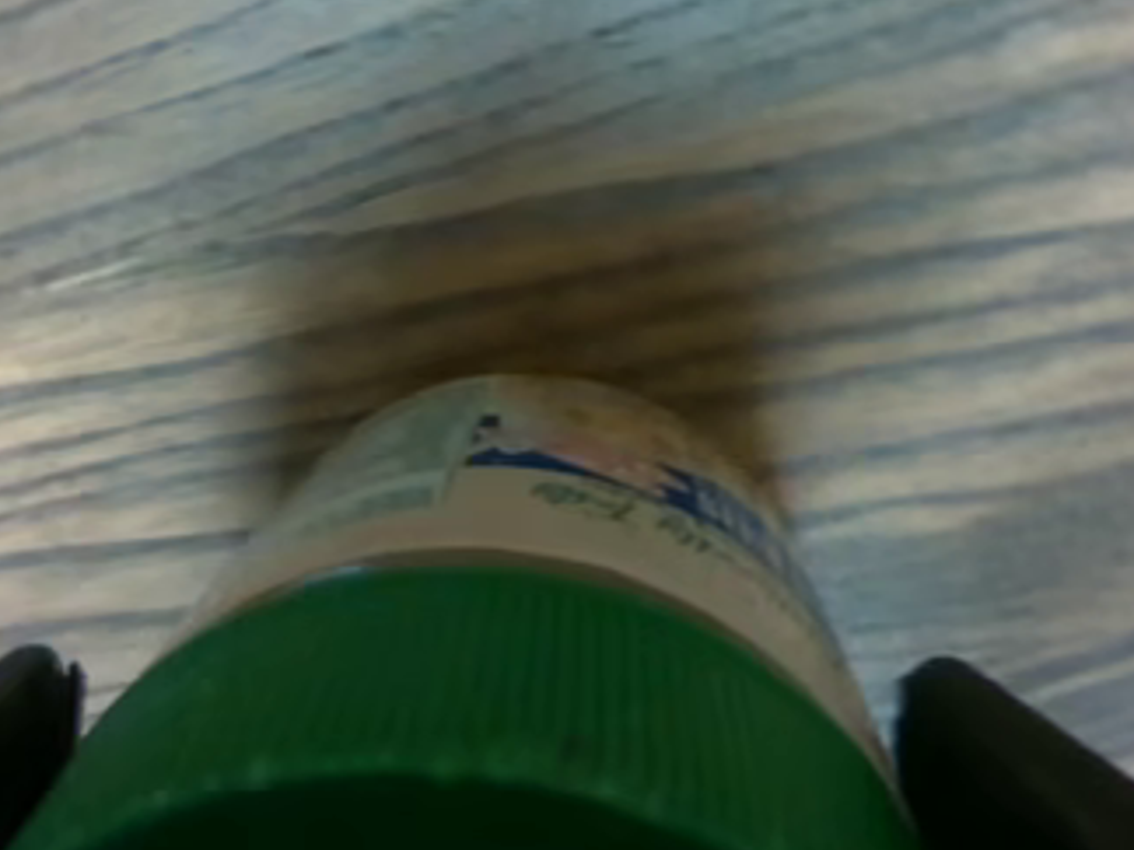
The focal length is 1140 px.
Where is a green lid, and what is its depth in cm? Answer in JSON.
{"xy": [446, 750], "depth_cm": 5.8}
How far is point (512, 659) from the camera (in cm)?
6.6
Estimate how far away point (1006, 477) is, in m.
0.136
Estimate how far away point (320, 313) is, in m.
0.139
